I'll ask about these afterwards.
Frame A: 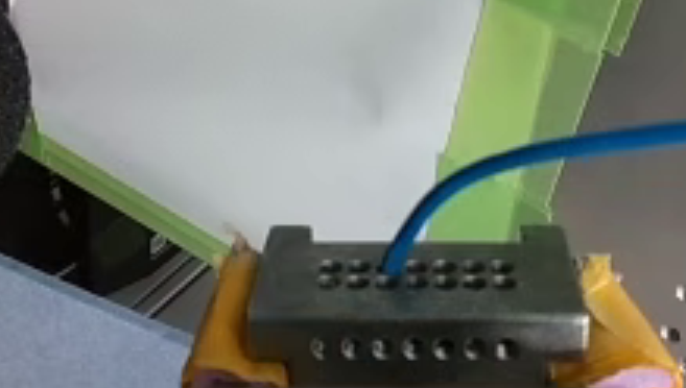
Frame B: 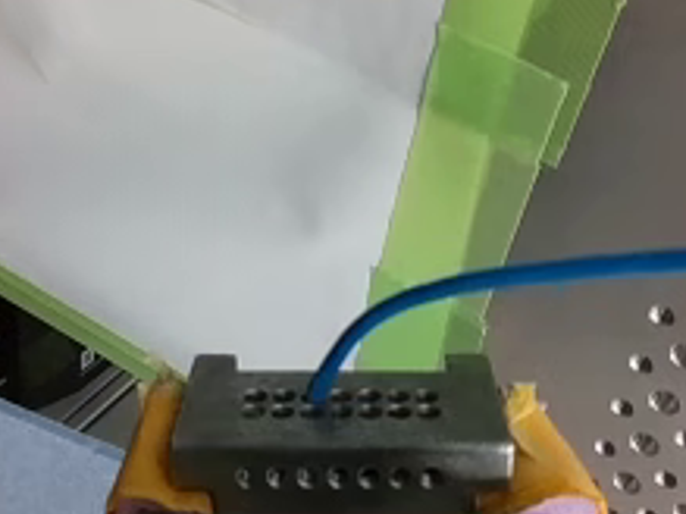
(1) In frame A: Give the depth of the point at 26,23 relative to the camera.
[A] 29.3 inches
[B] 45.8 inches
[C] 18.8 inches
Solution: C
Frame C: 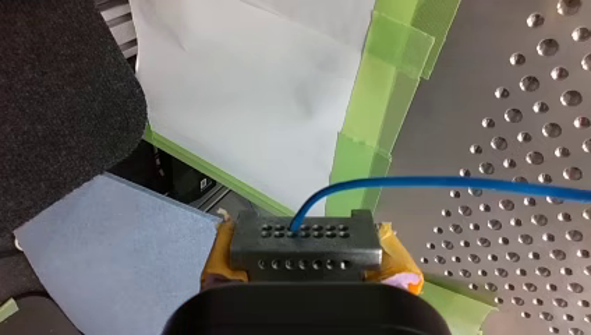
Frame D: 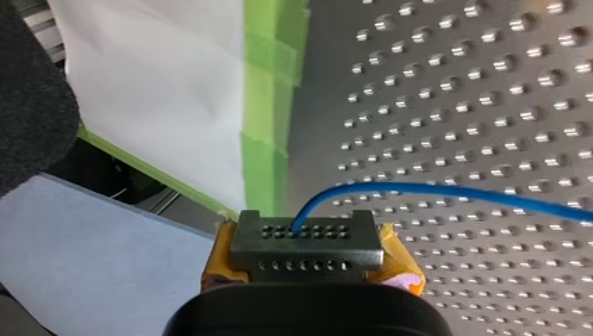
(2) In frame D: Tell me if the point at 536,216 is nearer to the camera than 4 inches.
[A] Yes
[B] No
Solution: B
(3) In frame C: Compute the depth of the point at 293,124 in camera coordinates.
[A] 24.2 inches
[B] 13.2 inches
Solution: B
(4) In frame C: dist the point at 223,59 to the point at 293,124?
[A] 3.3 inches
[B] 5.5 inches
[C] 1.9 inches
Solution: A
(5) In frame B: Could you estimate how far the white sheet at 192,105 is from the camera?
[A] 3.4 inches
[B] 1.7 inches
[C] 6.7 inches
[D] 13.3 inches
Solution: D
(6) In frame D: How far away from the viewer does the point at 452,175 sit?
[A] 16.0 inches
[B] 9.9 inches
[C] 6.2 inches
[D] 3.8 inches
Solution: B
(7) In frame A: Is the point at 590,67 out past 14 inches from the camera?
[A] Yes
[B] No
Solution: B
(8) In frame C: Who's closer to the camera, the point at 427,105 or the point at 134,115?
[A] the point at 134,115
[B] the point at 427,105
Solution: B
